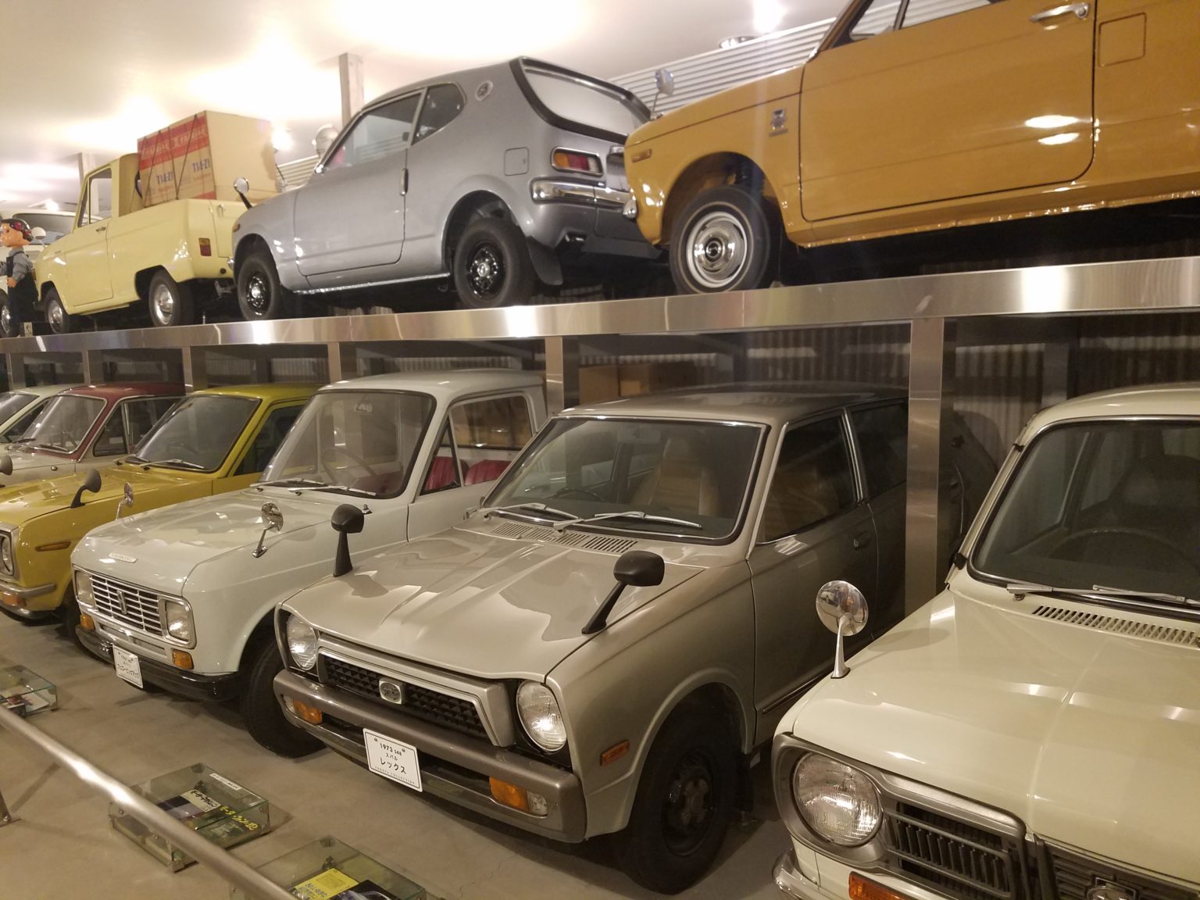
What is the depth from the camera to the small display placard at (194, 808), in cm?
275.4
